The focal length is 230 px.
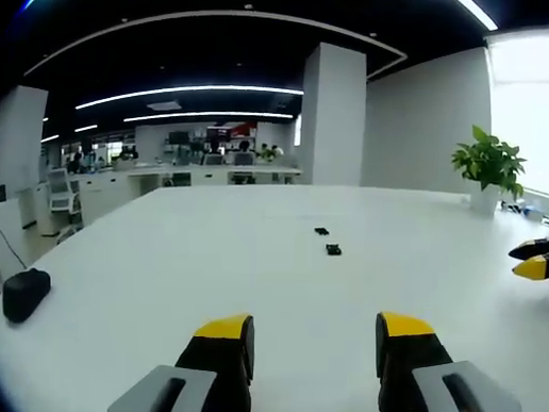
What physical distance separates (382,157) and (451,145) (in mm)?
1390

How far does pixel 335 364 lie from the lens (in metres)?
0.114

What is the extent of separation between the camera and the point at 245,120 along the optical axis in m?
5.410

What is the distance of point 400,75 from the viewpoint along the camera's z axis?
2757mm

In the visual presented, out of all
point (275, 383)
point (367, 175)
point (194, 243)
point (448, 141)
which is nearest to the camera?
point (275, 383)

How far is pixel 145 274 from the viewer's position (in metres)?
0.207

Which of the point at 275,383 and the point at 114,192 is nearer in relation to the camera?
the point at 275,383

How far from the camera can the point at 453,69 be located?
1750mm

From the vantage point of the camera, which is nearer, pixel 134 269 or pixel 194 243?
pixel 134 269

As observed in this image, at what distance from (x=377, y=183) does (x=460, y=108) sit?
194.4cm

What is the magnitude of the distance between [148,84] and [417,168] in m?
5.353

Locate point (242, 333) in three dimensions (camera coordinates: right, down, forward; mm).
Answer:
(-16, 54, 85)

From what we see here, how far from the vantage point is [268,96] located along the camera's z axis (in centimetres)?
489.7

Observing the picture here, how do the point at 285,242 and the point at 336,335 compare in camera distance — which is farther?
the point at 285,242

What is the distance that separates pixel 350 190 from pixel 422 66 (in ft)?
9.759

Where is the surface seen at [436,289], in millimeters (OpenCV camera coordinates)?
(174, 92, 187)

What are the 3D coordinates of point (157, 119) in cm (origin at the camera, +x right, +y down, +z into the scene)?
(-306.6, -218.2, 494.3)

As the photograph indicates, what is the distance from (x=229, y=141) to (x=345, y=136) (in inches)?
129.85

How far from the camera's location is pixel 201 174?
7.411ft

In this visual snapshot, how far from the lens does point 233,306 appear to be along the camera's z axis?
0.175 metres

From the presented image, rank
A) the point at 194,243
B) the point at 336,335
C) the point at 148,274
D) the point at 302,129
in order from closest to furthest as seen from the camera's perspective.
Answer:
1. the point at 336,335
2. the point at 148,274
3. the point at 194,243
4. the point at 302,129

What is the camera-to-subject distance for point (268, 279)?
0.221m

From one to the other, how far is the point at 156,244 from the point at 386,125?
379.3 cm
